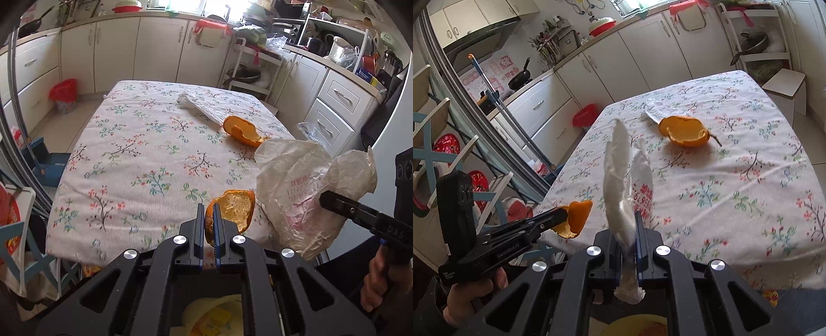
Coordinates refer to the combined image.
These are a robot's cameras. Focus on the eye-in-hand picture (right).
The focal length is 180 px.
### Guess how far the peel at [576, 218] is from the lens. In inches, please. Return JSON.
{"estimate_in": 7.6}

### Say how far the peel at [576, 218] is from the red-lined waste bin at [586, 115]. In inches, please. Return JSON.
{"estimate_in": 55.4}

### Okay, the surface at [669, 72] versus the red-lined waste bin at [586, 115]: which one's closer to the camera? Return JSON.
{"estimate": "surface at [669, 72]"}

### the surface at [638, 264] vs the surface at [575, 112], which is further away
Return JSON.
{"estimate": "surface at [575, 112]"}

